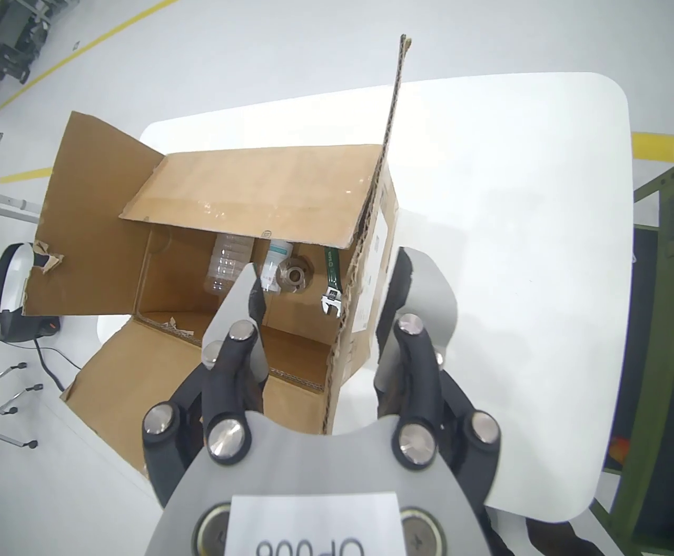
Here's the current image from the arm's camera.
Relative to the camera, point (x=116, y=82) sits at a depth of 1.96 m.
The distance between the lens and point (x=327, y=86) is 1.21 m.
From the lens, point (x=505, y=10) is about 0.94 m away.
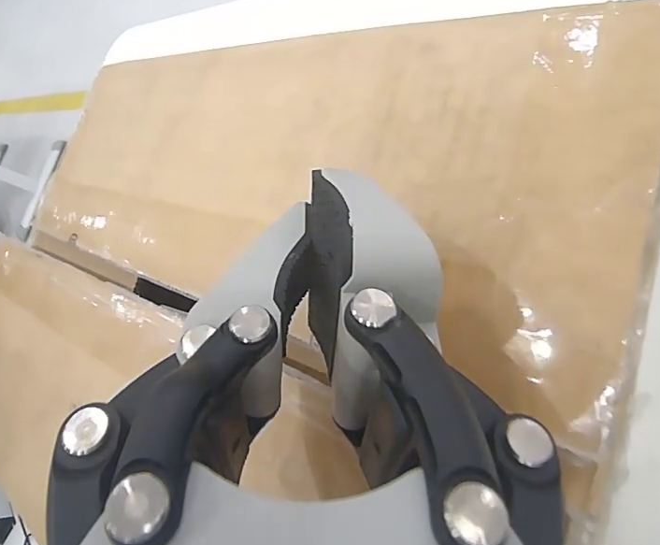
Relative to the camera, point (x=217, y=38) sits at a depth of 0.49 m.
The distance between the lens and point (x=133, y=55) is 0.59 m.
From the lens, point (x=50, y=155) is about 2.04 m away.
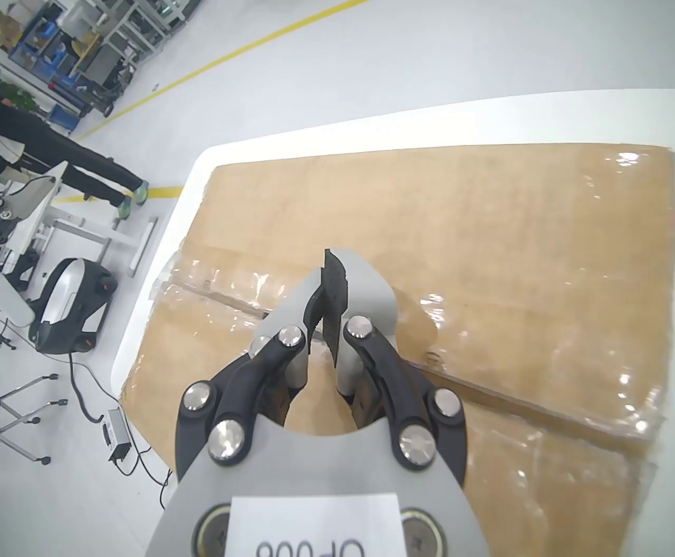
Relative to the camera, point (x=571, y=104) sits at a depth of 0.26 m.
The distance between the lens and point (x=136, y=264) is 1.83 m.
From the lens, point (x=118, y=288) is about 1.87 m away.
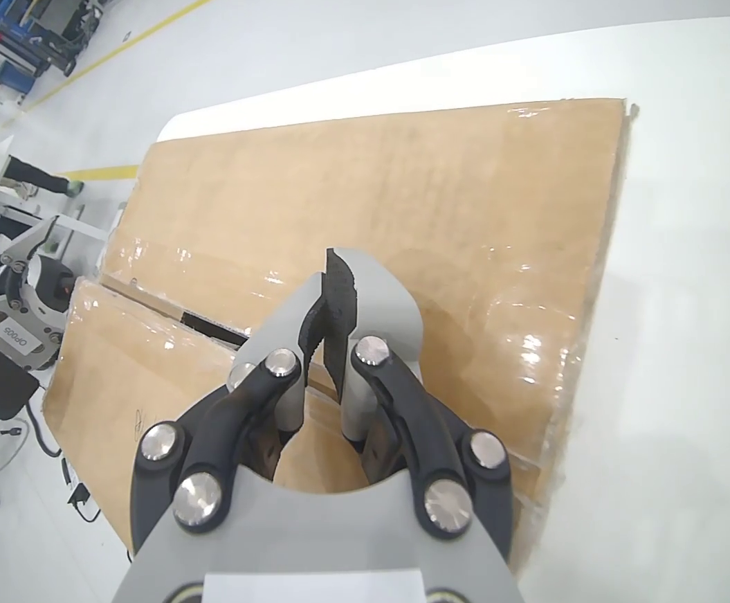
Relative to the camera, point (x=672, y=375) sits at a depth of 0.21 m.
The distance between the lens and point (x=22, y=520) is 1.56 m.
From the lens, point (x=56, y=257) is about 2.08 m away.
